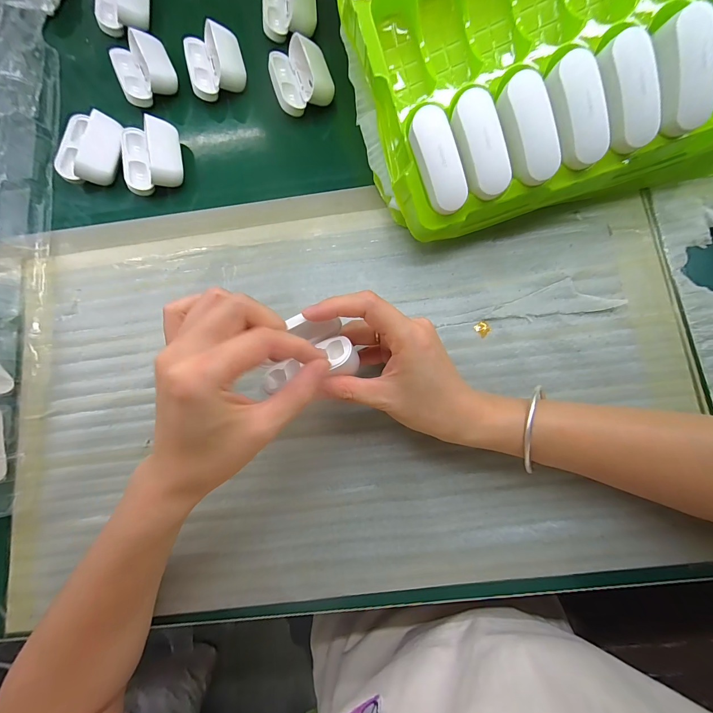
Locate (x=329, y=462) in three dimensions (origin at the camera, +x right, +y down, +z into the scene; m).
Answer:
(-0.021, 0.084, 0.251)

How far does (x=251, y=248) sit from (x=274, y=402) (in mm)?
178

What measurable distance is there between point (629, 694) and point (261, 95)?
0.545 m

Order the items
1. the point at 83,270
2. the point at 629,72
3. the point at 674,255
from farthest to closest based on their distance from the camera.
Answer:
the point at 83,270
the point at 674,255
the point at 629,72

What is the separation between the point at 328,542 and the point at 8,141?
1.502 ft

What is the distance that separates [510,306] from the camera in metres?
0.260

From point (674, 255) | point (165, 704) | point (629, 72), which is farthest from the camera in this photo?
point (165, 704)

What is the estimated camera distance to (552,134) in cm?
20.4

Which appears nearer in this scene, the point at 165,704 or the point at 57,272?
the point at 57,272

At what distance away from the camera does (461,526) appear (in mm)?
235

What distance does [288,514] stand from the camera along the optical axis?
0.807 ft

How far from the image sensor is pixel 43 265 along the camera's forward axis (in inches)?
11.47

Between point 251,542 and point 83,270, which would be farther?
point 83,270

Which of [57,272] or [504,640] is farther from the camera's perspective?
[57,272]

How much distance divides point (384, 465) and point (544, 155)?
0.788ft

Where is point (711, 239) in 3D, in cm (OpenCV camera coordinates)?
(29.0, -9.5, 25.8)

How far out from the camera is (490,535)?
0.233m

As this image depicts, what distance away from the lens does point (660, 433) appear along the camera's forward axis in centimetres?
19.1

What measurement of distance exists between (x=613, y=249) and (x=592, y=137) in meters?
0.098

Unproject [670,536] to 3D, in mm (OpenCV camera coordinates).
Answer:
(228, 131, 230)

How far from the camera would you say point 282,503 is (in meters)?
0.246

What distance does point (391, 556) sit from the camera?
9.26 inches

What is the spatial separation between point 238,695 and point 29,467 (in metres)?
1.070
